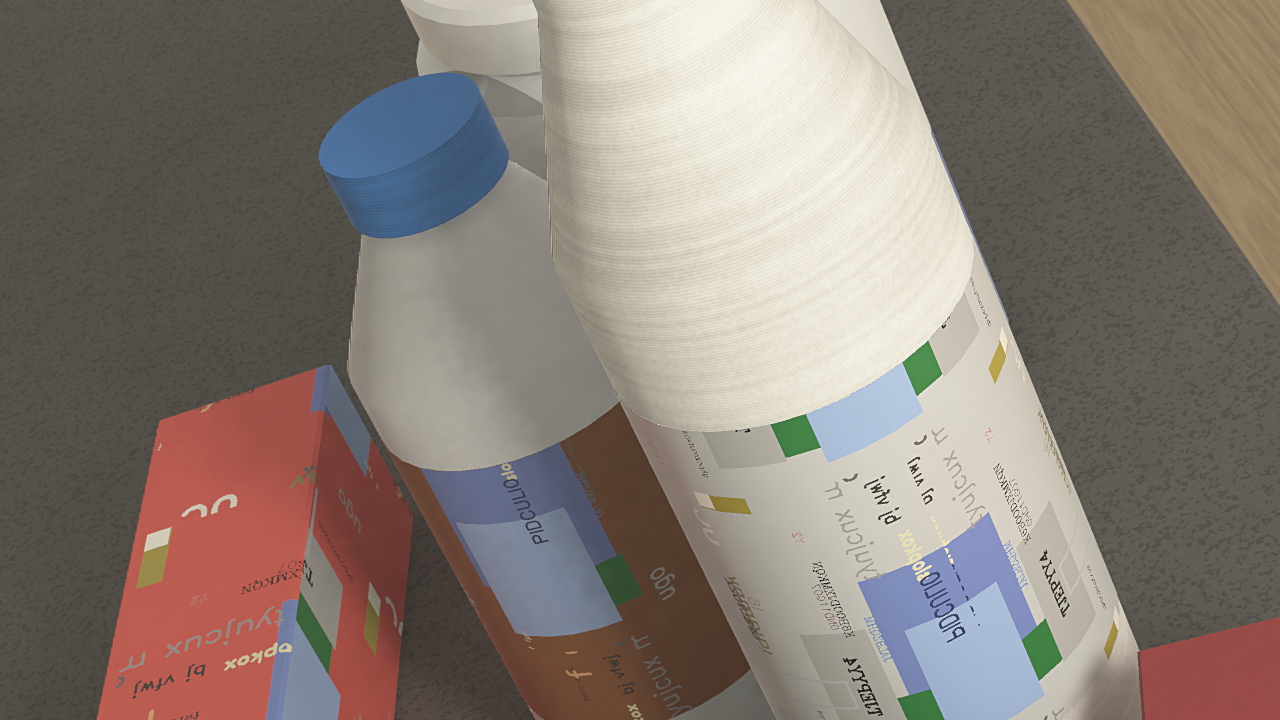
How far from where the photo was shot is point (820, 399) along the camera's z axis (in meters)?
0.476

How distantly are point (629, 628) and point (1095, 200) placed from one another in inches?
6.97

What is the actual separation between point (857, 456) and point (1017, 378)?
0.114 feet

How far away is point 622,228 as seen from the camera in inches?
18.46

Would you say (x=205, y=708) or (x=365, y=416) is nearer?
(x=205, y=708)

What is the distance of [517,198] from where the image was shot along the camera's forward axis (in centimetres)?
56.0

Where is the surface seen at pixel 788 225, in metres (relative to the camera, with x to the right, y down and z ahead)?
(0.021, -0.019, 0.464)

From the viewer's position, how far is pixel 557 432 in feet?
1.840

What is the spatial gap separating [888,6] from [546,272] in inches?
10.68

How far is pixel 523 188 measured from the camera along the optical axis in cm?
56.2

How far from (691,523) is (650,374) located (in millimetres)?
34

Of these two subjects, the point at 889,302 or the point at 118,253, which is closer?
the point at 889,302

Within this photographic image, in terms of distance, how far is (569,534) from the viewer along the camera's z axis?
0.572 m

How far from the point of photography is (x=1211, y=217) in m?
0.684

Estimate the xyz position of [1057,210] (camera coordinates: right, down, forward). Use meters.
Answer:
(0.091, -0.032, 0.707)

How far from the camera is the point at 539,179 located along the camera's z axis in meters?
0.570

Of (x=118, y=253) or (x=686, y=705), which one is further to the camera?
(x=118, y=253)

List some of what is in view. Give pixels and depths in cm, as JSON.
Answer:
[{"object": "bottle", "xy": [518, 422], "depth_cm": 55.8}]
